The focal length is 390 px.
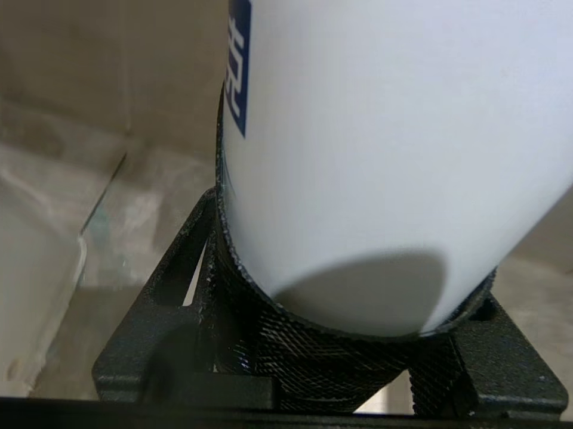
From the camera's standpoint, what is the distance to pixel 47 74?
1.436 ft

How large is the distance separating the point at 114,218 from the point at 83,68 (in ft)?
0.568

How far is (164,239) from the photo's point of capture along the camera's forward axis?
1.430 feet

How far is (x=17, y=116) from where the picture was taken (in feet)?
1.555

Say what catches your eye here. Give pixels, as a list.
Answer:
- cleaner bottle [396, 149]

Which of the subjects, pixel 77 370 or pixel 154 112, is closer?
pixel 77 370

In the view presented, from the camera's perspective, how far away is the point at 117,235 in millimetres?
425

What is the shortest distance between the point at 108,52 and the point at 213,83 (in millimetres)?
118

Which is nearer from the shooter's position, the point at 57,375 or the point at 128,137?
the point at 57,375

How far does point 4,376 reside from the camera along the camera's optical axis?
290 millimetres

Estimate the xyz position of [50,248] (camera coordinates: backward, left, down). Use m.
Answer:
(-0.345, 0.220, 0.032)

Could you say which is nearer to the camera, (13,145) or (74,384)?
(74,384)

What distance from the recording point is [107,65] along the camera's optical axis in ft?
1.358

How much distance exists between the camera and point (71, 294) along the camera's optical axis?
0.373m

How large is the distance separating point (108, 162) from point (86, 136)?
0.051 m

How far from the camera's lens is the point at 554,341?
41.9 centimetres

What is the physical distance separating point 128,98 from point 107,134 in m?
0.080

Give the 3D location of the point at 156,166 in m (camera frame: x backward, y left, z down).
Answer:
(-0.495, 0.171, -0.063)
